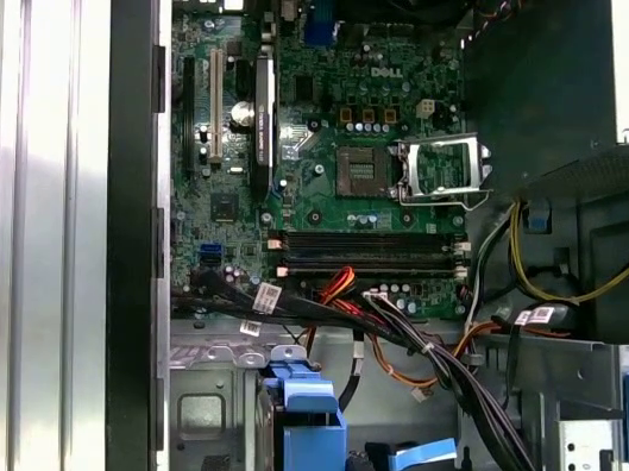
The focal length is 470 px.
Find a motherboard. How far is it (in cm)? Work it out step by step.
Pixel: (287, 201)
Endpoints: (318, 287), (320, 34)
Span in the image = √((320 - 318)² + (287 - 34)²) = 253 px
True span ≈ 20.2 cm
Distance from the camera = focal length × true span / span in the image = 470 × 20.2 / 253 = 37.5 cm
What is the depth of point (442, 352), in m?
0.314
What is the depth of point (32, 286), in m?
0.368
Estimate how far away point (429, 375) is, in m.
0.386
